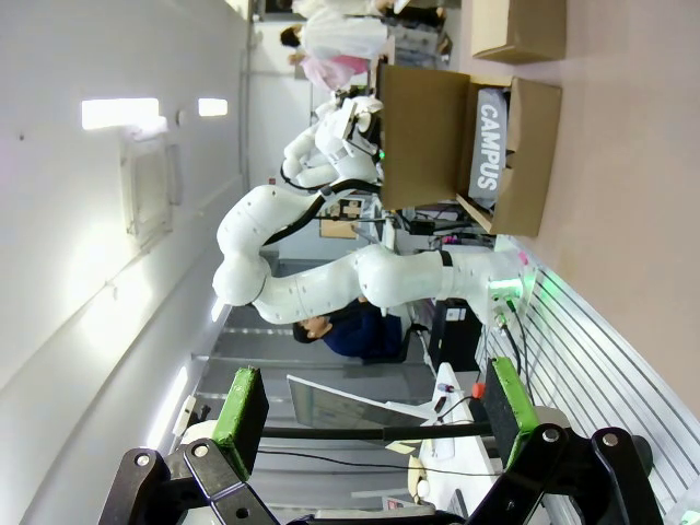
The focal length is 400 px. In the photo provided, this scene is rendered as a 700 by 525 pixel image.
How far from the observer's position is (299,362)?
3831 mm

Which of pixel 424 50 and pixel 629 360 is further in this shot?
pixel 424 50

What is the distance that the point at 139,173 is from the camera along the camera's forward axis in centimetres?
257.3

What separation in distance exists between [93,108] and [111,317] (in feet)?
4.296

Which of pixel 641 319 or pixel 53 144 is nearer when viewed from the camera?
pixel 641 319

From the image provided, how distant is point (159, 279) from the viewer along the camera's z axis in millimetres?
2897

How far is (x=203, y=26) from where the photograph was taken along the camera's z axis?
138.77 inches

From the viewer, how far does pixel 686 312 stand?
10.95 inches

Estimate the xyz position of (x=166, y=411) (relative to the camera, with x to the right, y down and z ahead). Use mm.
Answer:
(-1446, 1122, 2800)

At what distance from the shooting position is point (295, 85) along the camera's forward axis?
17.048 ft

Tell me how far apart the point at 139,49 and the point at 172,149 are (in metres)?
0.941

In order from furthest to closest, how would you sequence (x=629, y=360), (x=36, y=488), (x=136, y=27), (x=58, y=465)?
(x=136, y=27) > (x=58, y=465) > (x=36, y=488) > (x=629, y=360)

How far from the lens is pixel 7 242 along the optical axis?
1322 mm

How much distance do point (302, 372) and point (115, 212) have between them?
2.259 m

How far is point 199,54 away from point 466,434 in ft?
13.803

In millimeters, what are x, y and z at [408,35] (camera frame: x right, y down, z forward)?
(643, -2563, 3825)

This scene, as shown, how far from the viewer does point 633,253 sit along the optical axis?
0.363m

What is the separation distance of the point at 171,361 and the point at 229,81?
135.58 inches

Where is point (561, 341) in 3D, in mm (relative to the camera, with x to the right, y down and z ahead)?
(423, 143, 712)

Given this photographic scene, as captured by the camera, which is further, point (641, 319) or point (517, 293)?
point (517, 293)

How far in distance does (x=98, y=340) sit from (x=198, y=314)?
1.625 m

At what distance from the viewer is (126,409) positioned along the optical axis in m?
2.289

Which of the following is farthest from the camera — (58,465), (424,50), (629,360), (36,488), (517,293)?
(424,50)
